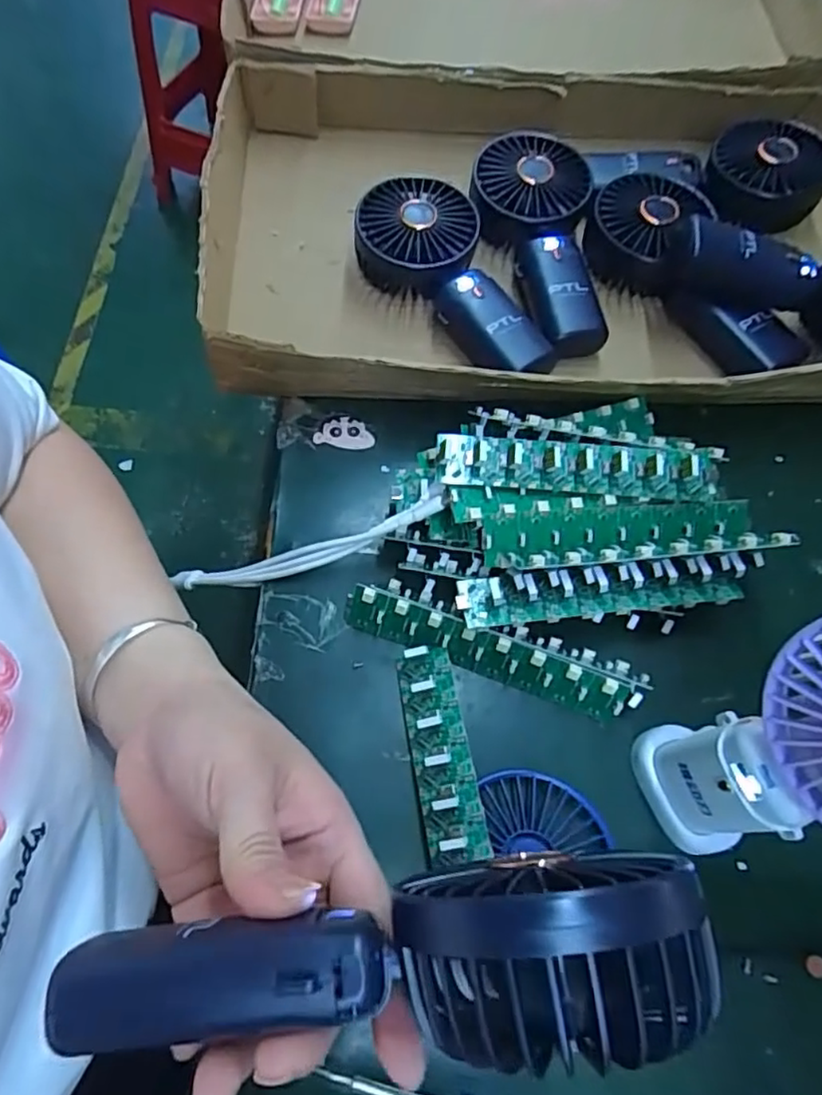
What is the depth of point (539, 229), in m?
0.443
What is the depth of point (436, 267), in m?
0.433
